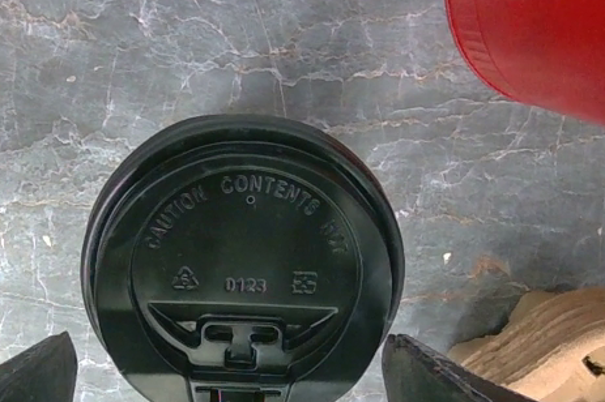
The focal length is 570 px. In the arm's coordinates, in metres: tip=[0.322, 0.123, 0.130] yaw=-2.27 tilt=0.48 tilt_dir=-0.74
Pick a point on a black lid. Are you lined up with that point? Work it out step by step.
Black lid: pixel (242, 248)
Going straight down, the gripper lands at: (227, 336)
Gap right in the image ≈ 0.004 m
Gap up in the image ≈ 0.026 m
Image right, in the arm's axes = (cos(yaw), sin(yaw)) = (cos(-2.27), sin(-2.27)) = (-0.644, -0.765)
Image up, in the arm's axes = (-sin(yaw), cos(yaw)) = (0.765, -0.644)
Move = gap right · image right + gap up · image up = 0.004 · (-0.644, -0.765) + 0.026 · (0.765, -0.644) = (0.017, -0.020) m
New position = tip + move = (0.322, 0.123) + (0.017, -0.020) = (0.339, 0.103) m
Distance to move = √(0.017² + (-0.020)²) = 0.026 m
Lined up (within 0.02 m)? 0.026 ≥ 0.02, so no
